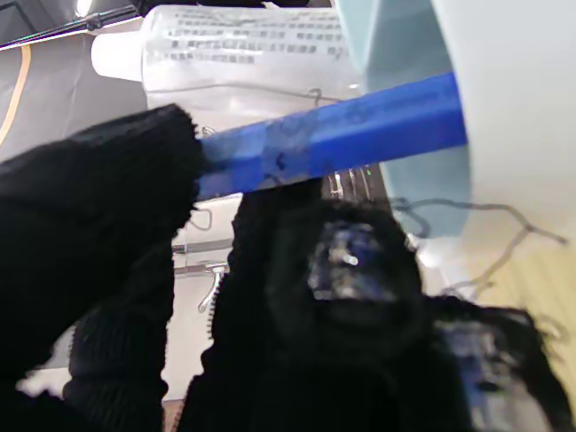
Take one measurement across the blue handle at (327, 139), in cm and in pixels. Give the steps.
Actual span ≈ 1.4 cm
Opposite edges: (320, 108), (334, 171)
Span in the image = √((334 − 320)² + (171 − 108)²) = 65 px
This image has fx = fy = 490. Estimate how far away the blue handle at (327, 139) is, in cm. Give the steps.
Distance = focal length × actual span / span in the image = 490 × 1.4 / 65 = 10.6 cm
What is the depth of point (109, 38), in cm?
17.4
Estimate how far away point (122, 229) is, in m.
0.072
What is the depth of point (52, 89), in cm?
91.5
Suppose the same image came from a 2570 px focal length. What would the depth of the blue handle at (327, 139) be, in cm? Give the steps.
Distance = focal length × actual span / span in the image = 2570 × 1.4 / 65 = 55.4 cm
